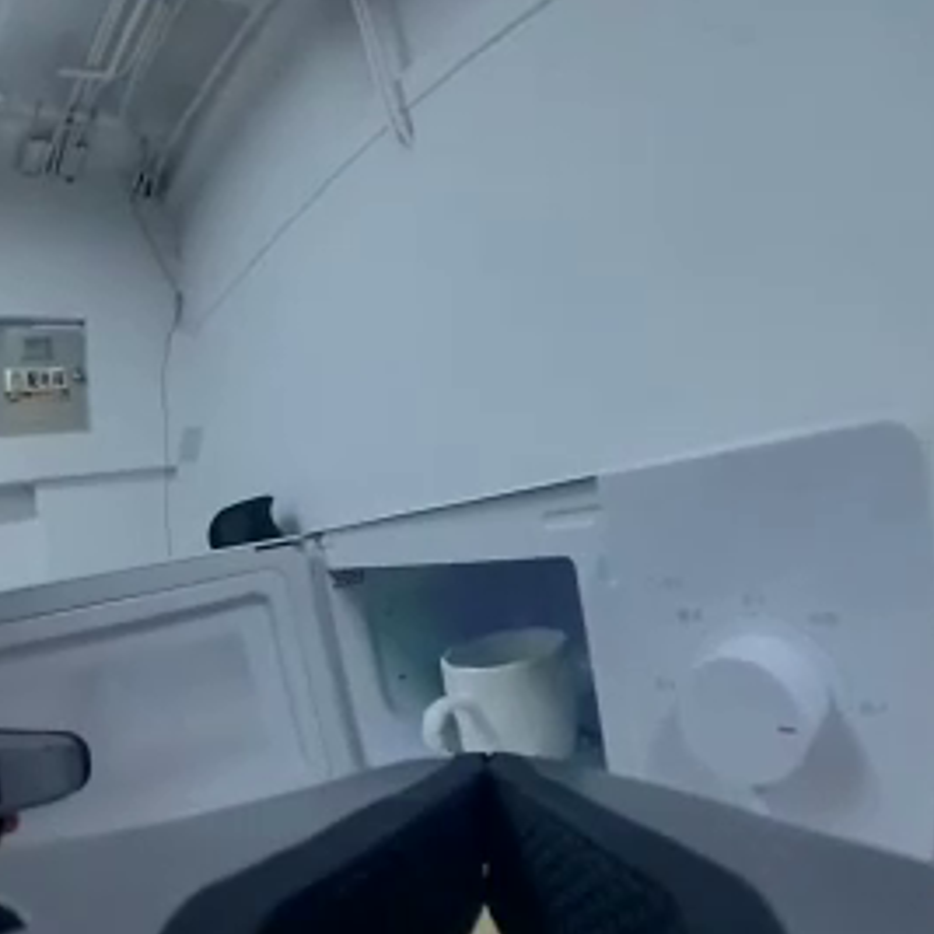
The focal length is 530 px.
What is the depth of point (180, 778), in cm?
36.0
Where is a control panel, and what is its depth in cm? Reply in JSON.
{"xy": [760, 652], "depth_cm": 12.3}
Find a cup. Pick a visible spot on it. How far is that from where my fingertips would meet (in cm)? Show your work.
Where the fingertips would meet: pixel (456, 748), depth ≈ 10.7 cm
Cup: pixel (505, 697), depth ≈ 35.2 cm
Forward = object depth - fingertip depth = 35.2 - 10.7 = 24.5 cm
Right of the fingertips ≈ 1.8 cm
Down from the fingertips ≈ 8.4 cm
Total distance = sqrt(forward^2 + right^2 + down^2) = sqrt(24.5^2 + 1.8^2 + 8.4^2) = 26.0 cm
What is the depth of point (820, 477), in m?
0.116
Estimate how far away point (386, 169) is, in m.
1.369
